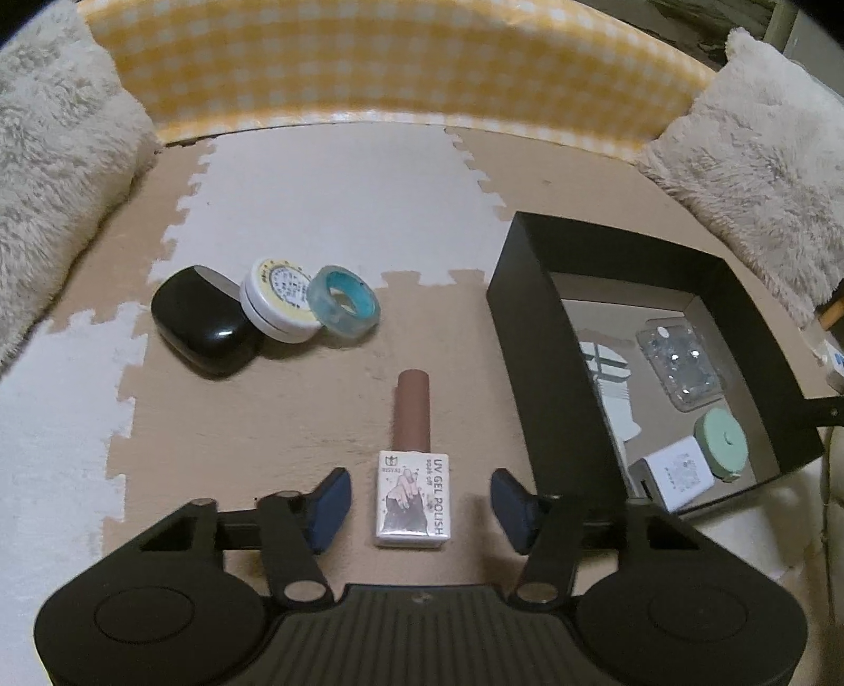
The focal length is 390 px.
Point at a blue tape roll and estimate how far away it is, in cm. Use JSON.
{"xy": [353, 322], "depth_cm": 21.1}
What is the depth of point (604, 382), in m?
0.214
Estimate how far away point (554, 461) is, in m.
0.175
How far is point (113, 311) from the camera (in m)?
0.211
